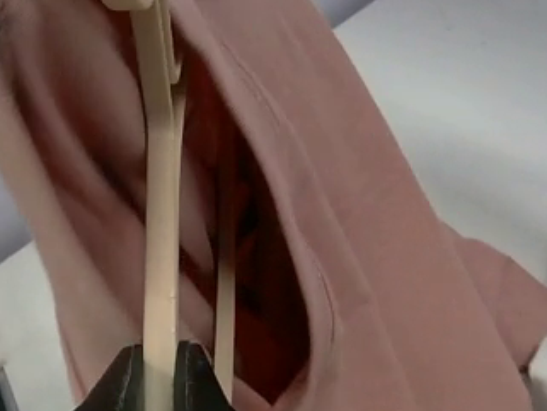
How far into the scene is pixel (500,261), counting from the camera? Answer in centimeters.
46.9cm.
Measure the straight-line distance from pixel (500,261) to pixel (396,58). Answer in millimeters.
336mm.
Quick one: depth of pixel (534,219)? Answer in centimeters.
52.6cm.
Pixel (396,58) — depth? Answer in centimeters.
74.5cm.
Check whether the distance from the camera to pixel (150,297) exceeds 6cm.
Yep.
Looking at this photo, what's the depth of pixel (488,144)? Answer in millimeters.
603mm.
